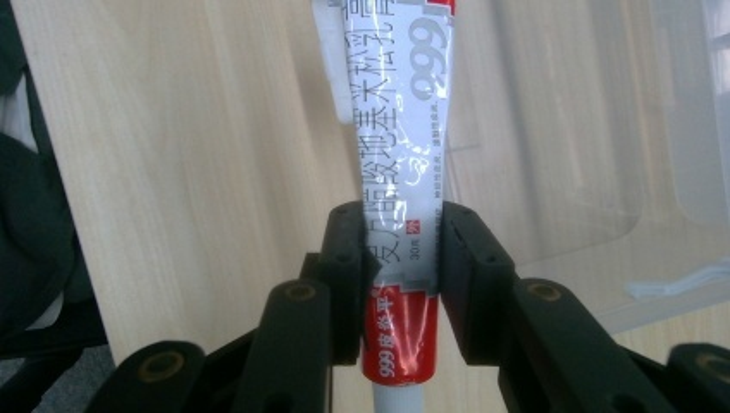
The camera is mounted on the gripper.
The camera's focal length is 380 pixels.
With the spot at pixel column 33, row 45 set to zero depth, the spot at pixel column 42, row 257 sits at 3.5 in.
With the spot at pixel column 90, row 64 set to zero depth, the spot at pixel column 703, row 338 sits at 3.0 in.
From where the picture was taken, the spot at pixel column 90, row 212 is about 9.3 in away.
